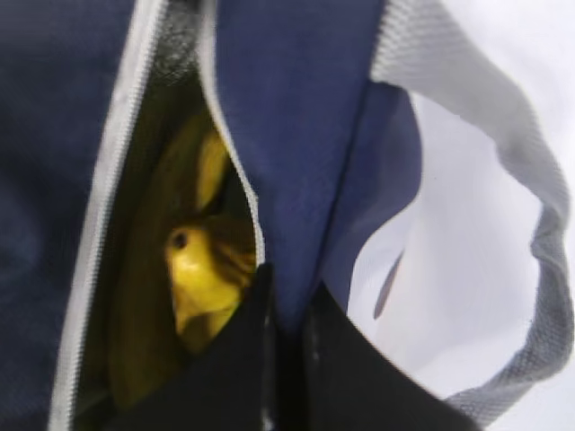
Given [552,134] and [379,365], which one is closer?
[379,365]

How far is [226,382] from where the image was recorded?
6.7 cm

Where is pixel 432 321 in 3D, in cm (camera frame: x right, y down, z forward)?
(9.6, 8.2, 29.7)

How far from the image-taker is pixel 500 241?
0.301 meters

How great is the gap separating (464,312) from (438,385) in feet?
0.165

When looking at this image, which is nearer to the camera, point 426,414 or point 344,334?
point 426,414

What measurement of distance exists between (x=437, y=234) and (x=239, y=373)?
0.261 meters

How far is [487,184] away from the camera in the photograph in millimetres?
308

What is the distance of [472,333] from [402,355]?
0.048 meters

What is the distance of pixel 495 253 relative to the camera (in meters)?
0.300

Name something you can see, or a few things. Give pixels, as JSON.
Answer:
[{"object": "yellow pear", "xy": [199, 270]}, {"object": "banana", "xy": [213, 165]}]

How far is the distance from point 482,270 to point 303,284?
0.239 metres

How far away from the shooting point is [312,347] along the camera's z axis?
0.078m

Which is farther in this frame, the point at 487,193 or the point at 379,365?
the point at 487,193

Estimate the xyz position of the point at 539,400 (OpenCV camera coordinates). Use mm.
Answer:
(156, 125, 277)

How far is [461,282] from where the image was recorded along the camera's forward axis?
0.300 m

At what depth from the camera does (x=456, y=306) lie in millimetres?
297

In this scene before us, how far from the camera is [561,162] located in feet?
1.041
